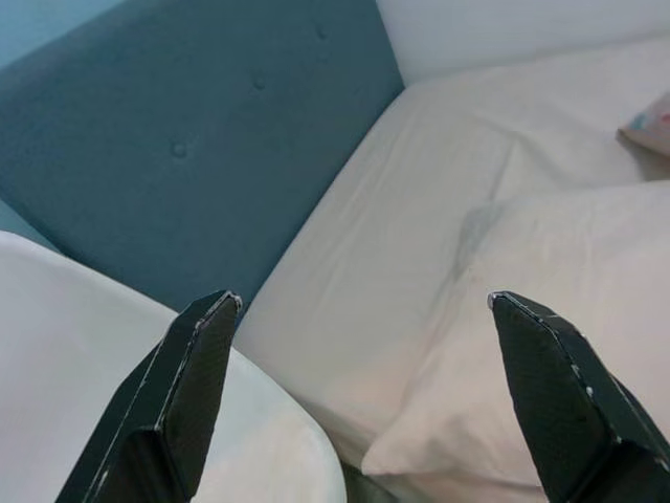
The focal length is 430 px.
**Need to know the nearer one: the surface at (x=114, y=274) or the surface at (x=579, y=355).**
The surface at (x=579, y=355)

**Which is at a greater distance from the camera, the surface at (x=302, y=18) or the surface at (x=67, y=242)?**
The surface at (x=302, y=18)

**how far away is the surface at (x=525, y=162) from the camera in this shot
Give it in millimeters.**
About 749 millimeters

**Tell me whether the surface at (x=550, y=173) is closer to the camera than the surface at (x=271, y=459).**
No

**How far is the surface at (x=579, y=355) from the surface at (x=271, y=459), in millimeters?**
About 559 millimeters

